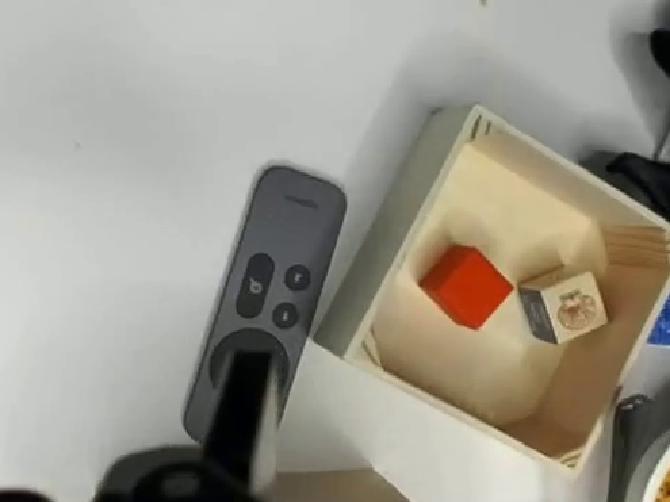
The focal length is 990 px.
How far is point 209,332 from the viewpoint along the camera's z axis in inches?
19.11

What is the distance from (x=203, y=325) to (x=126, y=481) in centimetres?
8.3

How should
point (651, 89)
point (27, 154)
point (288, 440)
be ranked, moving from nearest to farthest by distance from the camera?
point (27, 154)
point (288, 440)
point (651, 89)

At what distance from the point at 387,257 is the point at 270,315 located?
0.070 metres

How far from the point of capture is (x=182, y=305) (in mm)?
483

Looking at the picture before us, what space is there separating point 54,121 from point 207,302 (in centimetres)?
11.1

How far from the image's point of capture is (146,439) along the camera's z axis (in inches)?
18.96

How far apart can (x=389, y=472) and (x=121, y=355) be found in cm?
14.9

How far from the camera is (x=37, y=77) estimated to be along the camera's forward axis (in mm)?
465

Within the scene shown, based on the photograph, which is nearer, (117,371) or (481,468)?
(117,371)

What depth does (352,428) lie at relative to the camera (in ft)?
1.655

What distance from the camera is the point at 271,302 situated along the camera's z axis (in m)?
0.486

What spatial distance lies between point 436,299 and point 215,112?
0.470 ft

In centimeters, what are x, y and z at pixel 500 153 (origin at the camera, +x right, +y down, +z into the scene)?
(8.3, -4.9, 50.0)

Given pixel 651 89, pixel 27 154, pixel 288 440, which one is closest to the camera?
pixel 27 154

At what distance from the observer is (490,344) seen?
0.517 metres

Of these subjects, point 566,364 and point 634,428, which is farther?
point 566,364

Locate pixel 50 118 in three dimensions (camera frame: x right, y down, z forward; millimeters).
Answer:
(-132, -62, 466)

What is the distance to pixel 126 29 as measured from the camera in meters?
0.473

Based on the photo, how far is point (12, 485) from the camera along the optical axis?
468 millimetres

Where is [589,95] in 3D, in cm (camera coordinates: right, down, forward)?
(13.6, -8.3, 53.0)

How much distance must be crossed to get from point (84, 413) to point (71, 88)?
0.505 ft
